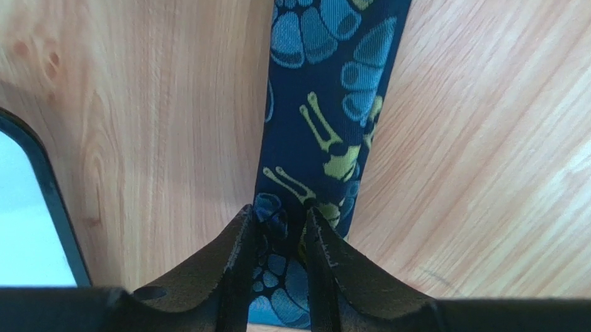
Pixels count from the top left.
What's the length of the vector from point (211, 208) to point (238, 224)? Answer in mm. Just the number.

48

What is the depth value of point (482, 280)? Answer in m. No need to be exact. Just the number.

0.18

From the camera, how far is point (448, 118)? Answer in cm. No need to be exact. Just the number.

13

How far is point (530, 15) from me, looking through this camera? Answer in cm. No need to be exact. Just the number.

11

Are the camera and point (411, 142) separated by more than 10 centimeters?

Yes.

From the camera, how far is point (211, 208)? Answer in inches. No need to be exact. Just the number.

7

